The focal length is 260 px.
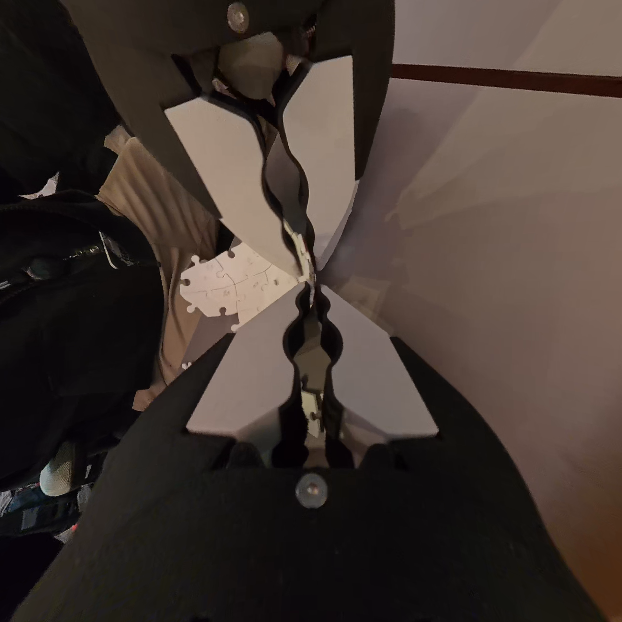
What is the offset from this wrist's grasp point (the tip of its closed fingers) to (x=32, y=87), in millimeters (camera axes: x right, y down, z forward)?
(-207, -150, 41)

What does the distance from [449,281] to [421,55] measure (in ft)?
0.453

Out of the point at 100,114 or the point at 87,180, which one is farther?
the point at 87,180

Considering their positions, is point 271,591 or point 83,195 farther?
point 83,195

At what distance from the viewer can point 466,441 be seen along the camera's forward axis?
62 mm

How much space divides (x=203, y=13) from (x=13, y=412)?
0.380 m

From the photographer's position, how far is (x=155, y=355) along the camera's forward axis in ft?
1.201

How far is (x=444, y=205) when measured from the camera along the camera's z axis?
128 mm

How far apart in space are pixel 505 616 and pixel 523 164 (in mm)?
141

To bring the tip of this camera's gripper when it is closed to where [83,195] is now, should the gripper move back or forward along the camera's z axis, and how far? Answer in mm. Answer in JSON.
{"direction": "forward", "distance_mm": 236}

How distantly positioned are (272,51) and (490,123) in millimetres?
98

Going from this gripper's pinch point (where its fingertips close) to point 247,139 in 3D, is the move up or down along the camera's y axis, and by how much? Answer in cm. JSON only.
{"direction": "up", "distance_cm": 4.8}

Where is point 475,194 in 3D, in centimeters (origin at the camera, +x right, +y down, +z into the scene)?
(7.6, -5.4, 12.0)

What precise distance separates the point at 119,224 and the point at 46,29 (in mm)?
224

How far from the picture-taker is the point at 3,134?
0.232 meters

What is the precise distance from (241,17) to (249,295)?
0.142 m

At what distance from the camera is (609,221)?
9.2cm

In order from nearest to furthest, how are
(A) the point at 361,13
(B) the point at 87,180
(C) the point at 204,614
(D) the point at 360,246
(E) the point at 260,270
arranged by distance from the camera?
(C) the point at 204,614, (A) the point at 361,13, (D) the point at 360,246, (E) the point at 260,270, (B) the point at 87,180

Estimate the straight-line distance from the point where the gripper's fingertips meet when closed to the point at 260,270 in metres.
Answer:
0.050

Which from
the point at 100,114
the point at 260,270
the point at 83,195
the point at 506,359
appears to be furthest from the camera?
the point at 83,195

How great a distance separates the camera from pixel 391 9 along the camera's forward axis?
0.258 feet

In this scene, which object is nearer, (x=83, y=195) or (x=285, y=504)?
(x=285, y=504)

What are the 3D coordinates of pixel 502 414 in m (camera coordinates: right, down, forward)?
(0.079, 0.042, 0.107)

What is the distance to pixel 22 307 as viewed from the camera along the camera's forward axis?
26.4cm

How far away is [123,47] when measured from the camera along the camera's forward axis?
0.075 m

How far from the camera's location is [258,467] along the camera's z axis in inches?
2.24

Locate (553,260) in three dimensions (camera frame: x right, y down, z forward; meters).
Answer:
(0.094, -0.019, 0.101)
